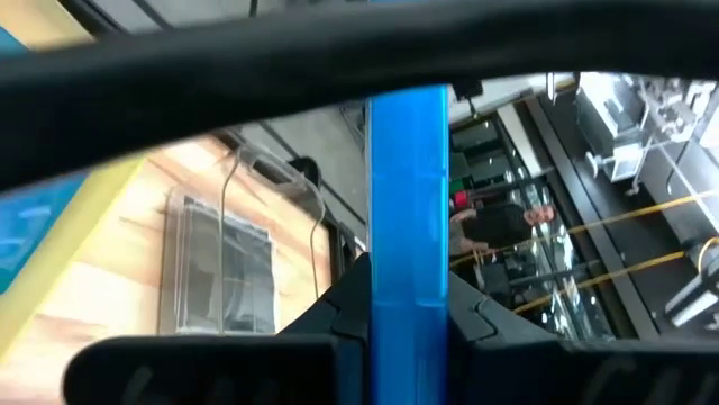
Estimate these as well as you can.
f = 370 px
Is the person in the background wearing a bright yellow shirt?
No, the person in the background is wearing a dark shirt.
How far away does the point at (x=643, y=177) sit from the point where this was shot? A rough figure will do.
approximately 3.6 meters
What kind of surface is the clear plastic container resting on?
A light wooden tabletop
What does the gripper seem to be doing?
It seems to be holding a blue object above a table.
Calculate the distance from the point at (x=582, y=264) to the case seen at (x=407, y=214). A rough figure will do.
approximately 4.1 meters
